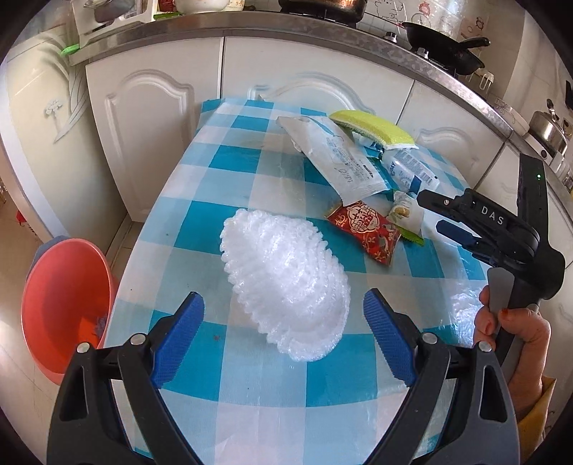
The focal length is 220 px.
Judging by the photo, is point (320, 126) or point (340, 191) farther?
point (320, 126)

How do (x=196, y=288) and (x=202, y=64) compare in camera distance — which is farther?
(x=202, y=64)

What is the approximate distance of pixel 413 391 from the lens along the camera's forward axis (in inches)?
1.70

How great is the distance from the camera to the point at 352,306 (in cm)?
16.3

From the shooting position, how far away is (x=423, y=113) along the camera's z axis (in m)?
0.384

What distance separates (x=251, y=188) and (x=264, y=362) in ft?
0.544

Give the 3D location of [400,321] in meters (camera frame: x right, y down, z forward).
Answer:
(0.050, 0.038, 0.078)

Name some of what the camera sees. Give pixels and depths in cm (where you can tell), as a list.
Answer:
- blue-and-white checked table [250, 171]: 24.1 cm
- white foam fruit net [284, 286]
- orange plastic basin [64, 304]
- black wok [447, 47]

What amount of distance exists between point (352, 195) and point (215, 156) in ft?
0.551

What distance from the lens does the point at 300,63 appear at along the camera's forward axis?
1.103ft

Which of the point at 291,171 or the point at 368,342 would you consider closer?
the point at 368,342

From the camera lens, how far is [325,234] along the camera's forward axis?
0.665 feet

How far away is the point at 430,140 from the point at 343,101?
258 mm

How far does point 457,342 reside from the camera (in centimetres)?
15.0

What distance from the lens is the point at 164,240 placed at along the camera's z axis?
167 mm

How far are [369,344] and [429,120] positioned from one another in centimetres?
52.8

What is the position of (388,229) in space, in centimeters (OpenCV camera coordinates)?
(10.2, -0.4, 19.8)

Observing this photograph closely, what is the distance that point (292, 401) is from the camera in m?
0.112
